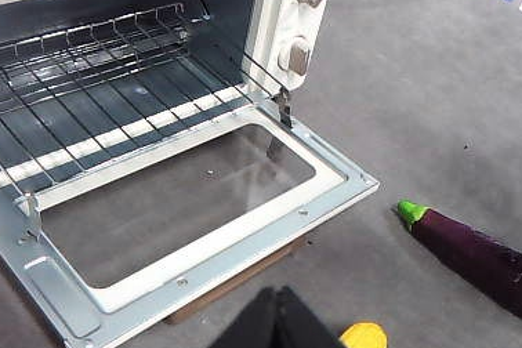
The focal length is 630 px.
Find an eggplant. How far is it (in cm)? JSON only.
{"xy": [511, 278], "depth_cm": 51.9}
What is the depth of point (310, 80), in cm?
72.6
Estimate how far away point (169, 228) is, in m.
0.53
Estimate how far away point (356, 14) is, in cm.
86.8
